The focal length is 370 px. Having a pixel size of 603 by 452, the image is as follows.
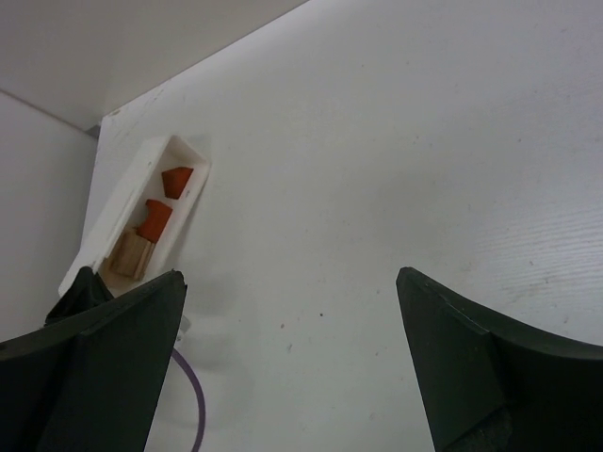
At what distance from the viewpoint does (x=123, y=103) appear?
816 mm

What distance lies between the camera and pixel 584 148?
0.324m

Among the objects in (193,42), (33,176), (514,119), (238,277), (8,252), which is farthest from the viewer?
(33,176)

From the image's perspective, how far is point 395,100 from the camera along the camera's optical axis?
44.3cm

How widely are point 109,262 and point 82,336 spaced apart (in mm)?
465

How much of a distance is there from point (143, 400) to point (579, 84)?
42.2cm

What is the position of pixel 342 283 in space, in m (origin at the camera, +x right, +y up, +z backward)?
(0.044, -0.063, -0.422)

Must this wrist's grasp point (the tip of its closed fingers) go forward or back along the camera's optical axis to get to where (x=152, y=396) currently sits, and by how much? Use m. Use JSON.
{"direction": "back", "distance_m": 0.032}

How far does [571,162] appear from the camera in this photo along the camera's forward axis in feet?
1.073

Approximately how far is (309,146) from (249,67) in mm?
215

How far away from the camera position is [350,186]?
1.469ft

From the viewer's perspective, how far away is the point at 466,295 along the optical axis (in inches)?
13.66

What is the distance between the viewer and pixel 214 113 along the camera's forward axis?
63.2cm

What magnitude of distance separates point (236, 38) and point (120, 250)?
15.94 inches

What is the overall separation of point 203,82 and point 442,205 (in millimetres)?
501

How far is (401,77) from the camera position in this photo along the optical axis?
44.5 cm

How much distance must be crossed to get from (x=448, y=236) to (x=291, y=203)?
0.205 metres

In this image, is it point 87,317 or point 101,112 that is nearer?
point 87,317

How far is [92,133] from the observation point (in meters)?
0.928

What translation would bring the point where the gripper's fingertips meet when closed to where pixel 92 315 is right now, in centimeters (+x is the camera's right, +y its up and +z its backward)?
(-5.0, -0.4, 5.3)

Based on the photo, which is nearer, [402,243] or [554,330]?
[554,330]

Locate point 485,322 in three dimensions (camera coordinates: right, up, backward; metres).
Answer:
(0.043, -0.022, -0.088)

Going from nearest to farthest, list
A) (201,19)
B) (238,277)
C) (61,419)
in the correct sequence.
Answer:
1. (61,419)
2. (238,277)
3. (201,19)

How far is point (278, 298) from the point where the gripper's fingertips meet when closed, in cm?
32.5

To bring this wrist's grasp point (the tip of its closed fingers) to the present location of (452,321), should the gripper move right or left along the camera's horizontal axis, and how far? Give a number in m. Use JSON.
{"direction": "right", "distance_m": 0.043}

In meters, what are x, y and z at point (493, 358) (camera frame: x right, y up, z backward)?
(0.038, -0.026, -0.074)

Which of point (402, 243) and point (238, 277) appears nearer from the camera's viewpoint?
point (402, 243)
